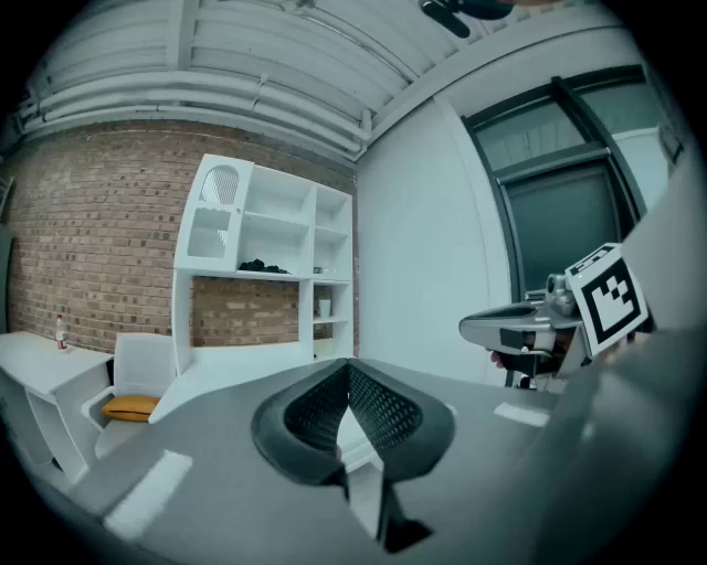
(1) From the camera, how far is pixel column 420, row 191 in meters? Answer in a sentence.
Solution: That's 1.083 metres.
(2) Work out how far pixel column 333, row 131 is from the camera's viewpoint. [meters] Tell me briefly.
Solution: Roughly 1.195 metres from the viewpoint.
(3) So how far is pixel column 316, row 355 from pixel column 477, row 360 in meters? Tell me briefly.
Solution: 0.954 metres or so.
(4) Compare pixel column 246, row 150 with pixel column 477, row 360: which one is closer to the camera? Tell me briefly.
Solution: Closer: pixel column 477, row 360
(5) How much deeper does pixel column 379, row 195 sit in the image than pixel column 252, row 163 in meters? Tell me briefly.
Solution: Approximately 0.654 metres.
(6) For this image, determine the depth of pixel column 316, row 355. [meters] Tell me briefly.
Solution: 1.009 metres, roughly.
(7) Give an estimate of the distance between pixel column 246, row 150 and pixel column 379, row 195. [meters] Tell me briefly.
Solution: 1.238 metres
